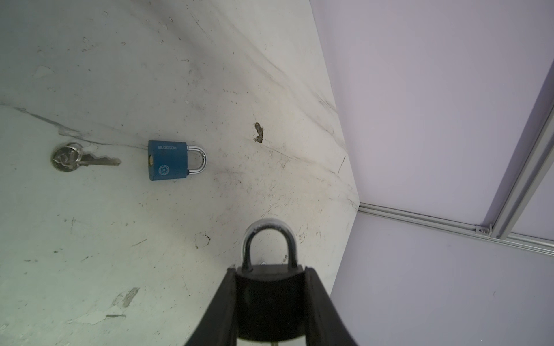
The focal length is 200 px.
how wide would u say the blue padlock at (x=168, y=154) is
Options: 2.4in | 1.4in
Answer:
1.4in
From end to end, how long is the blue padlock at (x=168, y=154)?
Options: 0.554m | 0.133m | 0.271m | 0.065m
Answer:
0.065m
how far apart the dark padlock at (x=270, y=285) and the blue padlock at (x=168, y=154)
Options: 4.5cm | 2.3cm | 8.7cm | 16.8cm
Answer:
16.8cm
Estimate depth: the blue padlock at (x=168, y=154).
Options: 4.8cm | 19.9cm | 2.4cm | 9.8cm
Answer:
19.9cm
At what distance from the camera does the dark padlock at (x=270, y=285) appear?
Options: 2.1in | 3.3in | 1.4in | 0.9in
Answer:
3.3in
